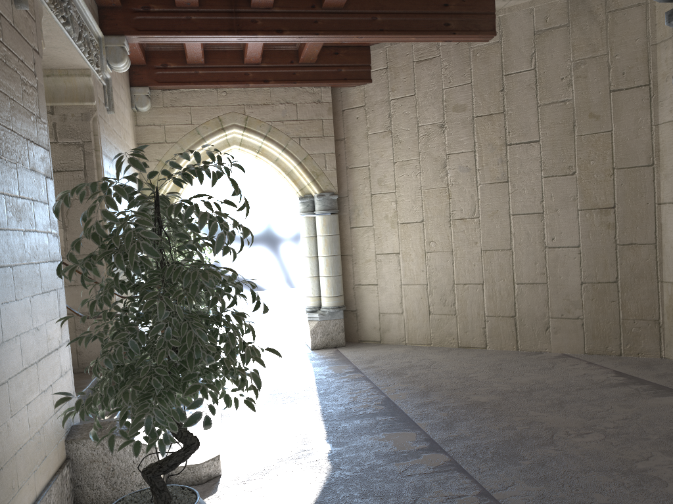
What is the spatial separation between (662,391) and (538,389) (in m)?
0.84

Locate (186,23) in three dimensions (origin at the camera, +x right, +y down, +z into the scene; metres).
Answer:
(-1.19, -2.04, 4.63)

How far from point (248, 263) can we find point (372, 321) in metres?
2.39

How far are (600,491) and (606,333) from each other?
9.80ft

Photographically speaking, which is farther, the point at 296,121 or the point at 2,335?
the point at 296,121

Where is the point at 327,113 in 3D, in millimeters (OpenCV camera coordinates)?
(-99, -1856, 6506)

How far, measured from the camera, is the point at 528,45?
549 centimetres

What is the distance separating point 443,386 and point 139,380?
10.5ft

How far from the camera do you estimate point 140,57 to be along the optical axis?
18.8 feet

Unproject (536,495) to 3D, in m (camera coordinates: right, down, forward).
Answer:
(0.93, 1.00, 2.69)

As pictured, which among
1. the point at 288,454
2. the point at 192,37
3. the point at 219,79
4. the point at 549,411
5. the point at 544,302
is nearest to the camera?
the point at 288,454

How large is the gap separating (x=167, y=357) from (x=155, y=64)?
15.5 ft

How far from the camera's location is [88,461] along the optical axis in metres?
2.76

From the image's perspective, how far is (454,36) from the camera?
508 cm

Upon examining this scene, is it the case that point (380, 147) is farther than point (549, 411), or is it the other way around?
point (380, 147)

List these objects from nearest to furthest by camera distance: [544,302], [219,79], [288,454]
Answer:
[288,454] < [544,302] < [219,79]

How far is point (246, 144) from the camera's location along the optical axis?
21.4 feet

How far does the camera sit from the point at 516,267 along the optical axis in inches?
227

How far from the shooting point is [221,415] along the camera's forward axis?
13.3 feet

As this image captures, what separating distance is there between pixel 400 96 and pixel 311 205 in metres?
1.54

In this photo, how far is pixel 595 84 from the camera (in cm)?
521

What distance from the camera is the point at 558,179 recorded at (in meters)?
5.46

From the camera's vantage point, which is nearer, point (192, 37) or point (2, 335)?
point (2, 335)
